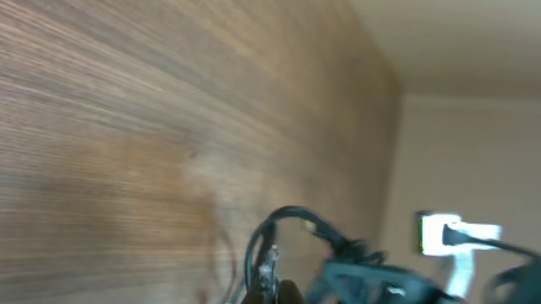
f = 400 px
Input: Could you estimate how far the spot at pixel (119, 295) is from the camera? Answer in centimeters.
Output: The camera is 30.2 cm from the spot at pixel (119, 295).
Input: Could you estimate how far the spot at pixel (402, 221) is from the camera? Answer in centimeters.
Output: The camera is 92.5 cm from the spot at pixel (402, 221).
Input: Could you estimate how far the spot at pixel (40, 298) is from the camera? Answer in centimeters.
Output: The camera is 24.9 cm from the spot at pixel (40, 298).
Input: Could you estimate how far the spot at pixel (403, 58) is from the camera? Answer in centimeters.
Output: The camera is 78.4 cm from the spot at pixel (403, 58).
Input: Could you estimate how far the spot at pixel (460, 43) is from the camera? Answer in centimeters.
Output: The camera is 68.2 cm from the spot at pixel (460, 43).
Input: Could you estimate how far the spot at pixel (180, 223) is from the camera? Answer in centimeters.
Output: The camera is 35.1 cm from the spot at pixel (180, 223).
